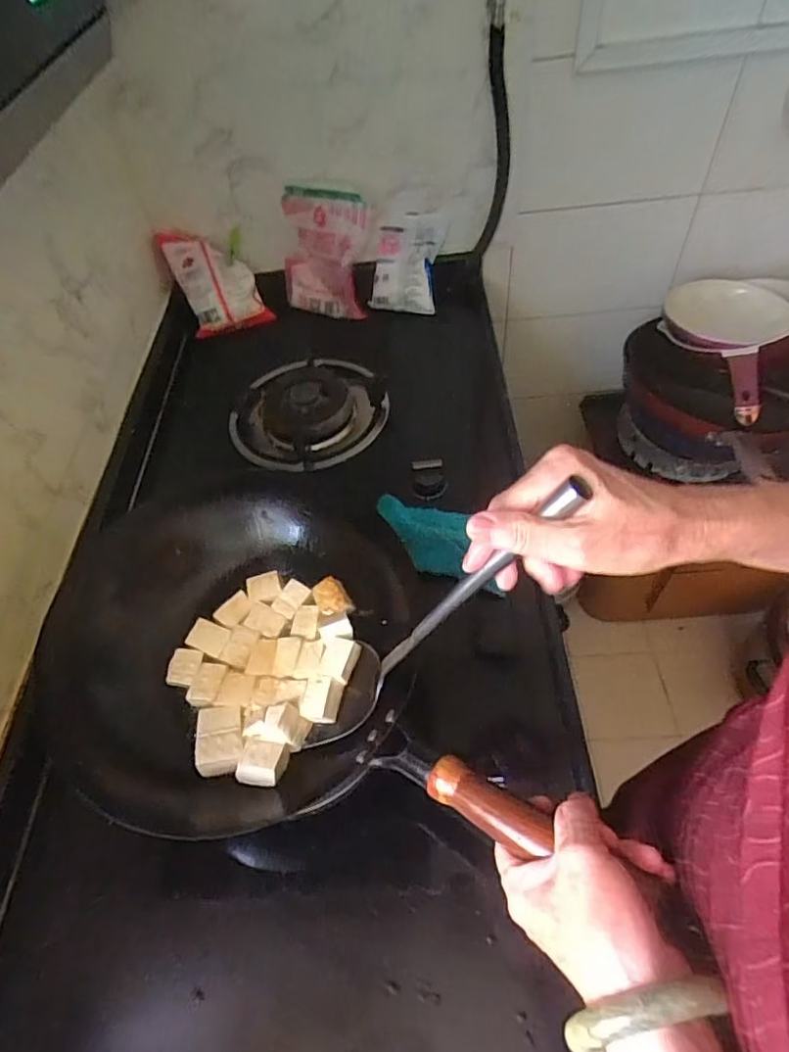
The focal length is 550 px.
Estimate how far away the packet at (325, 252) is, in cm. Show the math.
Edge pixels: (325, 188), (325, 316)
Physical size: about 22.4 cm
Size in pixels = 316 - 188 = 128 px
Distance from the camera = focal length * physical size / size in pixels = 550 * 22.4 / 128 = 96.2 cm
